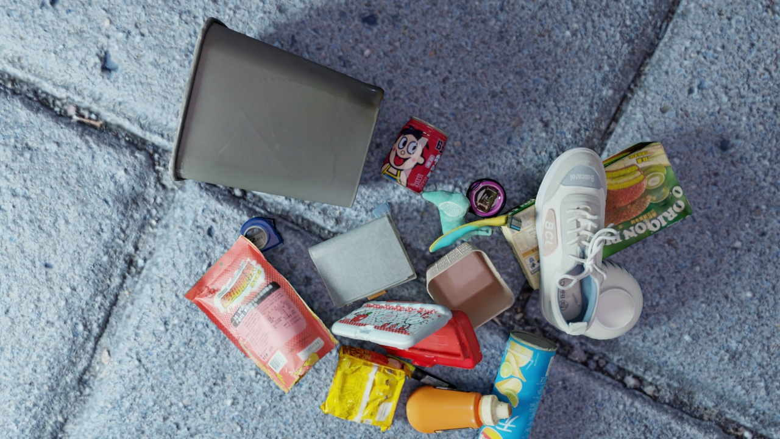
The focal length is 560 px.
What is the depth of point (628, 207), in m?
0.755
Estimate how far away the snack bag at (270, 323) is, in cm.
78.6
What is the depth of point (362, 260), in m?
0.790
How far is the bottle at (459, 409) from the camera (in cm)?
79.6
